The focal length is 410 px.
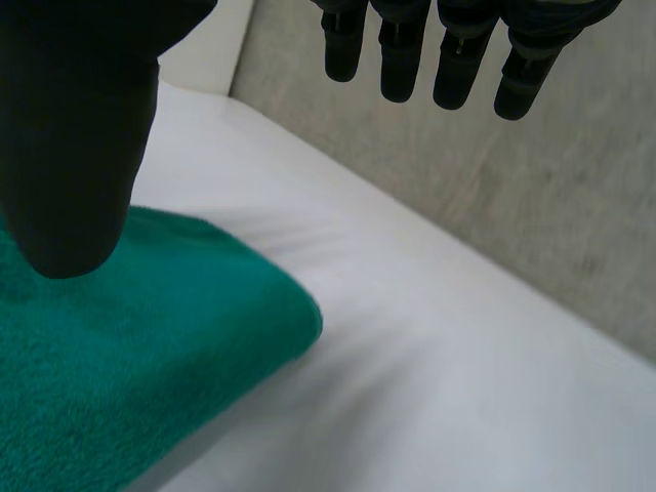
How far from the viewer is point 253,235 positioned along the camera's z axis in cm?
40.1

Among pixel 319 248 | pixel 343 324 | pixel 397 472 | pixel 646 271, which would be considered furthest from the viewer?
pixel 646 271

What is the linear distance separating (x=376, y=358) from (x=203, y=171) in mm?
307

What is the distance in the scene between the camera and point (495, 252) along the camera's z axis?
0.630 meters

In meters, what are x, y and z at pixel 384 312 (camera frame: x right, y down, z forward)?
(0.055, 0.064, 0.372)

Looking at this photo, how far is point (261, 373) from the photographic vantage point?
24.2cm

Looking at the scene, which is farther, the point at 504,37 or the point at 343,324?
the point at 504,37

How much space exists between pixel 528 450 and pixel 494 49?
536 millimetres

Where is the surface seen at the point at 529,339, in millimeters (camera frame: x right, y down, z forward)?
(227, 108, 446)

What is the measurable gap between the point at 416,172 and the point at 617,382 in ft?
1.327

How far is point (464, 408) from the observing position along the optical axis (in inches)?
11.91

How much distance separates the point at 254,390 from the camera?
24.5 centimetres

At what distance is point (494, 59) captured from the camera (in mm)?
589

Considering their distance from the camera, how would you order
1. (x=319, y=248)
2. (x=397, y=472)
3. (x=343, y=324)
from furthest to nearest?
1. (x=319, y=248)
2. (x=343, y=324)
3. (x=397, y=472)

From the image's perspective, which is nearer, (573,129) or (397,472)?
(397,472)

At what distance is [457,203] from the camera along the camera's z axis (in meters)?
0.654

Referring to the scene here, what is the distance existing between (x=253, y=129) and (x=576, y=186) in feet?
1.738

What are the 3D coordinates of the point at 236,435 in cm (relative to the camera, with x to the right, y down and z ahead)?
(-4.7, 10.3, 21.5)

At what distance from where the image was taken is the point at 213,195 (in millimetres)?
441

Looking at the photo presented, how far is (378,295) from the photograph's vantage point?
1.292ft

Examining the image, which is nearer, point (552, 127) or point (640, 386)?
point (640, 386)

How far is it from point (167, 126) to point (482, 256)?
20.20 inches

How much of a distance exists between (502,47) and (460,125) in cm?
12.0
